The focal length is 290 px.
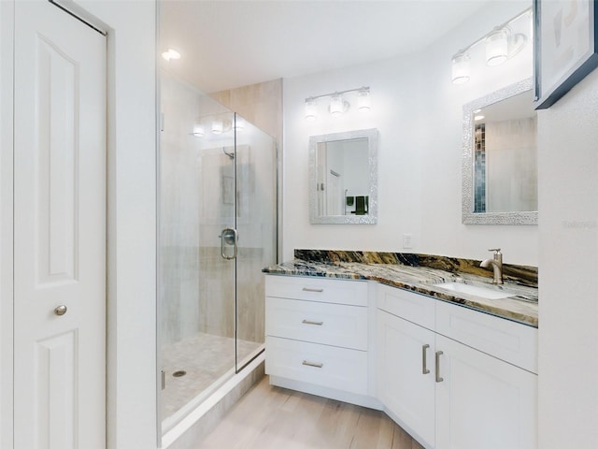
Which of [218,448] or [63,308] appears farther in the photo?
[218,448]

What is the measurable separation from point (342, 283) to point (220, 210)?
3.47 ft

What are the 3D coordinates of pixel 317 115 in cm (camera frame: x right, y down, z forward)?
(16, -93, 244)

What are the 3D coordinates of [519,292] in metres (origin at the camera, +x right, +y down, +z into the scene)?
(1.02, 0.32, 1.33)

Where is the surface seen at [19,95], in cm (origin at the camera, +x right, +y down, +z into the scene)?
(-81, -37, 83)

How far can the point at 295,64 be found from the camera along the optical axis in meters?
2.33

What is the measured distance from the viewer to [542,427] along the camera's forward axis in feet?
2.91

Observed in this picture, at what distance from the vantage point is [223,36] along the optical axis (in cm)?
200

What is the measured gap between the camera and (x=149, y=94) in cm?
121

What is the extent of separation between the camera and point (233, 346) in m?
2.17

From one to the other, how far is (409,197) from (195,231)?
1.62 meters

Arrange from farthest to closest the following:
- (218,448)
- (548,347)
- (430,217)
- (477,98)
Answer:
(430,217) → (477,98) → (218,448) → (548,347)

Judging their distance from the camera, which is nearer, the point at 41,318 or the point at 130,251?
the point at 41,318

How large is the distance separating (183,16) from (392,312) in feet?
7.20

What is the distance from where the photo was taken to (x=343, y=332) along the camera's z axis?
1.78 m

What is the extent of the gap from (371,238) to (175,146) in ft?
5.22

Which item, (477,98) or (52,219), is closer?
(52,219)

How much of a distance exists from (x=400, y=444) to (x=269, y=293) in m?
1.11

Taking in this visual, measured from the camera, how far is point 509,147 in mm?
1617

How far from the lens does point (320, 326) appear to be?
184cm

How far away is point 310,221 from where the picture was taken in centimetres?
245

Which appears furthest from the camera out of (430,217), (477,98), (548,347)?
(430,217)

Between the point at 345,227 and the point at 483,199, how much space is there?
3.23 feet
